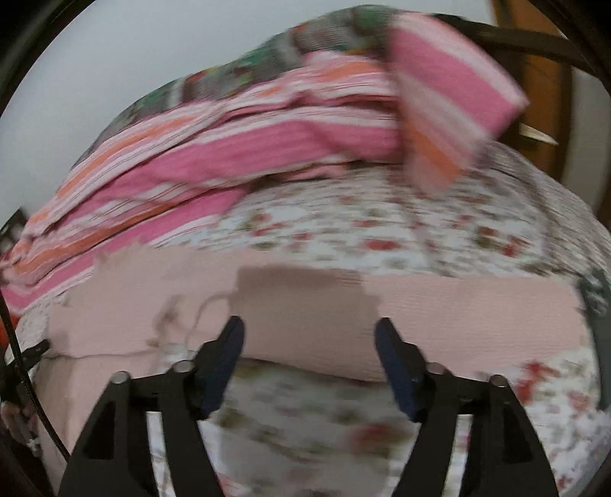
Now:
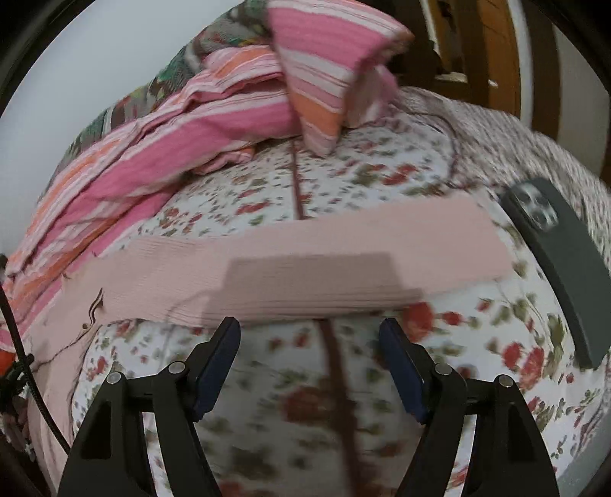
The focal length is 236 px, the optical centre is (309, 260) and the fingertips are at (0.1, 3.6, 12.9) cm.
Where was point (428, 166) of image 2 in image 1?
[532, 242]
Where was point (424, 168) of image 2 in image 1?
[530, 243]
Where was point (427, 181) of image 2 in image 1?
[534, 258]
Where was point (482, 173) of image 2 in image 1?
[567, 259]
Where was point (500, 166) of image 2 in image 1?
[577, 254]
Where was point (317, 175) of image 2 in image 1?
[433, 222]
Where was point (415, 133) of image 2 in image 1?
[514, 199]
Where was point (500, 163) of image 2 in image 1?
[577, 251]
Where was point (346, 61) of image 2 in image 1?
[486, 121]
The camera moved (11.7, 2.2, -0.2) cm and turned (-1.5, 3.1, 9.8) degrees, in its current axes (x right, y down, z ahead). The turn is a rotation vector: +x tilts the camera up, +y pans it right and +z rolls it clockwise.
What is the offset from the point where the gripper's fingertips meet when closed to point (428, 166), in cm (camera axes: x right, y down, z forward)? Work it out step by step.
In image 1: (532, 242)
Lens distortion: too large to triangulate
Estimated depth ≈ 18.4 cm
Right of the camera ≈ 10.8 cm
Down from the camera ≈ -8.6 cm
Offset = (right, down, depth) - fingertips = (10.8, -8.6, 18.4) - (0.1, 3.6, 12.9) = (10.7, -12.2, 5.5) cm
Between the fingers? no
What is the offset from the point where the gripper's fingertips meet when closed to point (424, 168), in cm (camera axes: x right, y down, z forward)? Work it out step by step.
In image 1: (530, 243)
Lens distortion: too large to triangulate
Estimated depth ≈ 18.4 cm
Right of the camera ≈ 10.4 cm
Down from the camera ≈ -8.4 cm
Offset = (right, down, depth) - fingertips = (10.4, -8.4, 18.4) - (0.1, 3.6, 12.9) = (10.3, -12.0, 5.5) cm
Between the fingers? no
